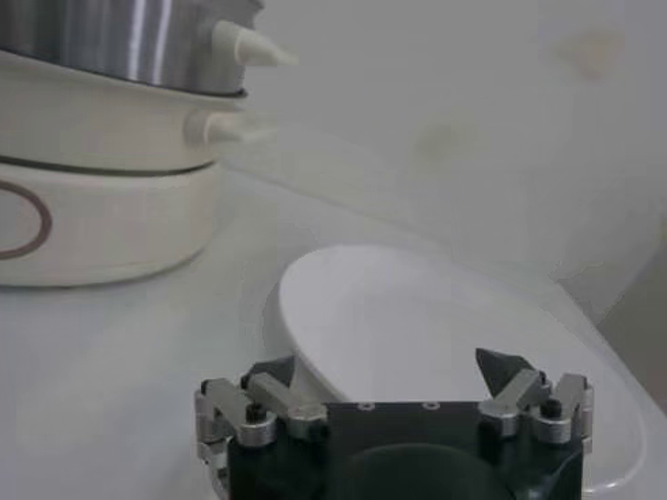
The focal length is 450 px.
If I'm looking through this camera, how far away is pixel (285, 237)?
Pixel (285, 237) sits about 54 cm away.
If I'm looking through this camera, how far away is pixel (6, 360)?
Pixel (6, 360) sits about 26 cm away.
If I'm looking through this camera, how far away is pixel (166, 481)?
Pixel (166, 481) sits about 22 cm away.
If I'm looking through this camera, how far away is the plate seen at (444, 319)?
The plate seen at (444, 319) sits about 45 cm away.
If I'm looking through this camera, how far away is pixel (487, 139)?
Pixel (487, 139) sits about 65 cm away.
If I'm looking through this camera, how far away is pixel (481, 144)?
Pixel (481, 144) sits about 66 cm away.
